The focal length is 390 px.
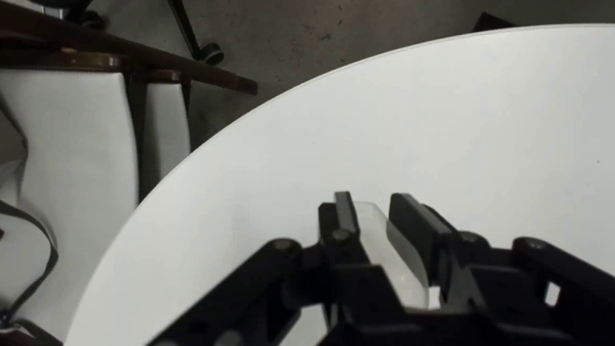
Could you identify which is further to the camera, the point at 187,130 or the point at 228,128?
the point at 187,130

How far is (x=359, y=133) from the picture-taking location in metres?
0.311

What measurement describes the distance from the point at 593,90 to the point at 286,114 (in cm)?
22.0

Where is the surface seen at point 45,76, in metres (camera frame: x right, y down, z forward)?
(-0.387, -0.142, 0.572)

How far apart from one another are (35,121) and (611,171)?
27.66 inches

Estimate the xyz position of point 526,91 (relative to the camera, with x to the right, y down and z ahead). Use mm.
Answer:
(156, -58, 283)

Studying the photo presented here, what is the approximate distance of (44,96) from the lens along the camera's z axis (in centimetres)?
57.8

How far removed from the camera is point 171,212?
350mm

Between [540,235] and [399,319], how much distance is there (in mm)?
251

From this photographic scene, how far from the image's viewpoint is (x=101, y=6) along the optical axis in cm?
126.0

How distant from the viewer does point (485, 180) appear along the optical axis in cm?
29.2

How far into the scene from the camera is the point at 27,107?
0.588 metres

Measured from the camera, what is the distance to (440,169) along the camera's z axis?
0.980 feet

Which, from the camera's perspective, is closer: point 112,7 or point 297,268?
point 297,268

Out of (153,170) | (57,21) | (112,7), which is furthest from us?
(112,7)

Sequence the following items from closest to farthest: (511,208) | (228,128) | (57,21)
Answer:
(511,208), (228,128), (57,21)

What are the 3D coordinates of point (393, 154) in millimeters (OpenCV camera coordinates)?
(67, -15, 306)

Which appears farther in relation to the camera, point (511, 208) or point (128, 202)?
point (128, 202)

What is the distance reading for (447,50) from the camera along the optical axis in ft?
0.961

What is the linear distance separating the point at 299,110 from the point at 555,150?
7.48 inches

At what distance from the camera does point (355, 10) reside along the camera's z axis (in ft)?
3.568

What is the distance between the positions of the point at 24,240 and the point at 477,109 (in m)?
0.675
